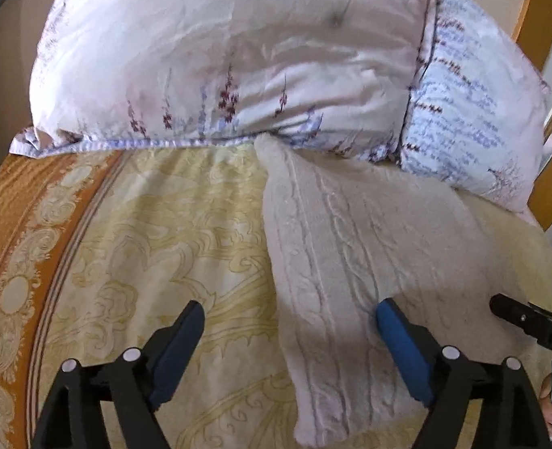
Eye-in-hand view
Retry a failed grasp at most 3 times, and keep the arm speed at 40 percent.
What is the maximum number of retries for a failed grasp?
A failed grasp can be retried at most 3 times.

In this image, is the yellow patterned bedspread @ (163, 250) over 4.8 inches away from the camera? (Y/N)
Y

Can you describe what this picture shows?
A pale, crumpled piece of fabric lies on a patterned bed in front of floral pillows, with dark gripper fingers in the foreground.

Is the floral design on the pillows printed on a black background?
No, the background is white.

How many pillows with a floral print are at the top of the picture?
Two pillows.

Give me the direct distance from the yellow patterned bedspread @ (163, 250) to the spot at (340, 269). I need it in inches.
5.2 inches

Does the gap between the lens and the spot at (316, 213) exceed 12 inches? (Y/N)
N

